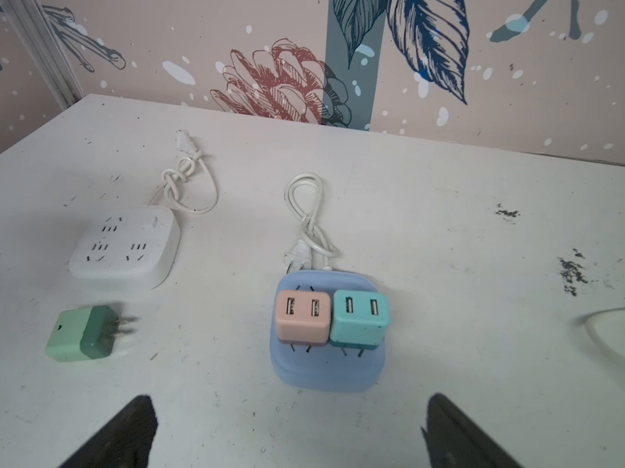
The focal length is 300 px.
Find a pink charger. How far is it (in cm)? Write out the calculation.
Pixel: (304, 317)
Edge pixels: (275, 316), (330, 320)
Span in pixels = √((330 - 275)² + (320 - 316)²) = 55 px
Real span ≈ 4.0 cm
Depth = focal length · real span / span in pixels = 300 · 4.0 / 55 = 21.8 cm
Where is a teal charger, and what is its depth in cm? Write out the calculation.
Pixel: (360, 320)
Edge pixels: (332, 317), (390, 322)
Span in pixels = √((390 - 332)² + (322 - 317)²) = 58 px
Real span ≈ 4.1 cm
Depth = focal length · real span / span in pixels = 300 · 4.1 / 58 = 21.2 cm
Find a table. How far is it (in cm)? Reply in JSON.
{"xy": [463, 209], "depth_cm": 38.4}
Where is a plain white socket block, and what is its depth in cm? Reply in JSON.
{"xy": [125, 249], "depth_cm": 31.5}
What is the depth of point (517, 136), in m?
0.474
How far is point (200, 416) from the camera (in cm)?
24.4
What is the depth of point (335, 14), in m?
0.437
